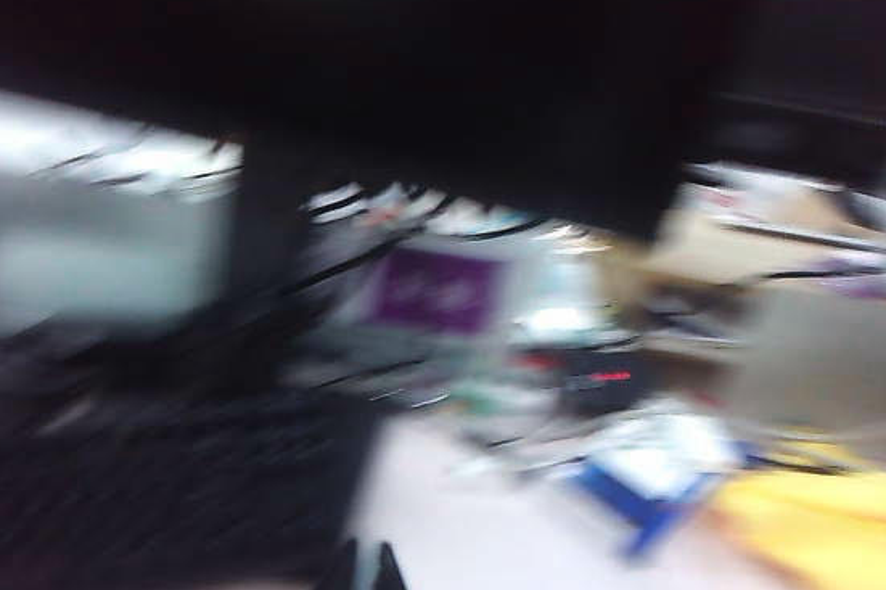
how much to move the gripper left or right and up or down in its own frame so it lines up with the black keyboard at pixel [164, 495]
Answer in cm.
left 16.8; down 27.9
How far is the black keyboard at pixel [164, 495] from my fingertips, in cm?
42.3
